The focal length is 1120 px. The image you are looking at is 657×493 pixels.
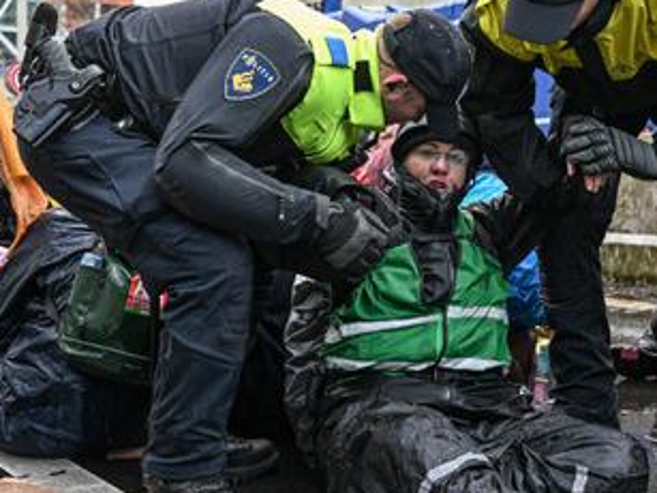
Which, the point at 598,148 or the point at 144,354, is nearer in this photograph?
the point at 598,148

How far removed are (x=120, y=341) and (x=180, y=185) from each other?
0.91 meters

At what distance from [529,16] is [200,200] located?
34.7 inches

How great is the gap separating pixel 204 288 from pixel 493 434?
0.82m

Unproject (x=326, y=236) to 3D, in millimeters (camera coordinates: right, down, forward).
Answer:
(-3, -24, 2694)

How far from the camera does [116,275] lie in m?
3.39

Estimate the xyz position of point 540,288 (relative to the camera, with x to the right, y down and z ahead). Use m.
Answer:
(0.67, 0.13, 3.48)

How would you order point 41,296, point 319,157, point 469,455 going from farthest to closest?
point 41,296, point 319,157, point 469,455

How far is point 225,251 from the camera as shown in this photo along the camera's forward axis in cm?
281

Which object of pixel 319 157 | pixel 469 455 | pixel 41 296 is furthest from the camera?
pixel 41 296

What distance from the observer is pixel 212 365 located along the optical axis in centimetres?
279

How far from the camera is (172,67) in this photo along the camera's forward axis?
119 inches

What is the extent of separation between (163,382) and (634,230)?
6.46 meters

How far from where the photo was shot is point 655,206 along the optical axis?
331 inches

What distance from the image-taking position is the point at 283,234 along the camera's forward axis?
266cm

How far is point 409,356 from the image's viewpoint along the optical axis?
9.60 feet

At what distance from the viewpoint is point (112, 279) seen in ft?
11.1

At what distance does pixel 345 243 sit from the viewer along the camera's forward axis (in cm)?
268

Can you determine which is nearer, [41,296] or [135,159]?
[135,159]

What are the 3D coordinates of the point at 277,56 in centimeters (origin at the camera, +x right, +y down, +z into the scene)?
(-12, -45, 267)

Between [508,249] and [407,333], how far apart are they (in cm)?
44

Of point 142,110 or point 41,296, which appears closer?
point 142,110

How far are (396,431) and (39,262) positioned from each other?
1.86 meters
